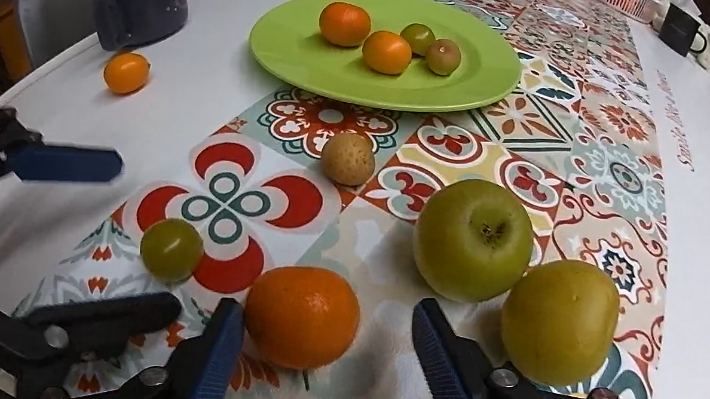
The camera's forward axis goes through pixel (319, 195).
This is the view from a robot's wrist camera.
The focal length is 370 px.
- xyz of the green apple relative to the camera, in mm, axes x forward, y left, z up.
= 122, -51, -11
